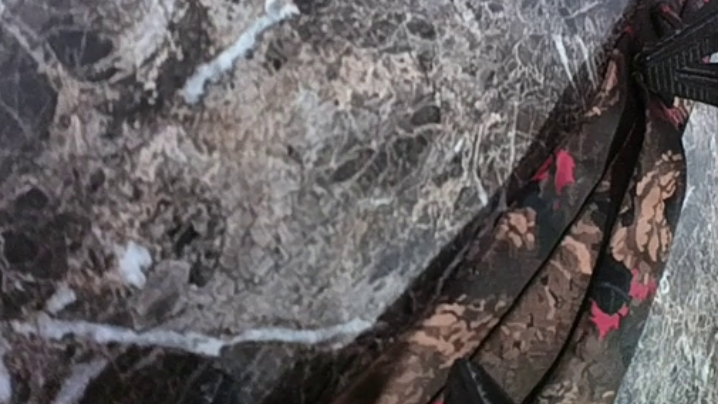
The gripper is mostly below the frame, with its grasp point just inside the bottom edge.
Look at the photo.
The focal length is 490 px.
1. Is the fabric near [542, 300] within a radius of 0.04 m around the gripper fingertips? Answer yes or no.
No
